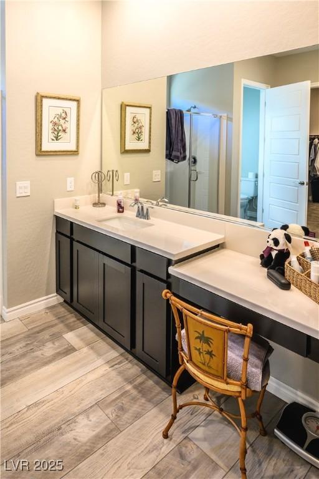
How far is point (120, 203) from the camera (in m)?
2.90
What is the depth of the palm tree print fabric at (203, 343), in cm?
145.9
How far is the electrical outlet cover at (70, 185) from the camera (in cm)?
303.5
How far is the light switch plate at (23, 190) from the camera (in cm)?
274.0
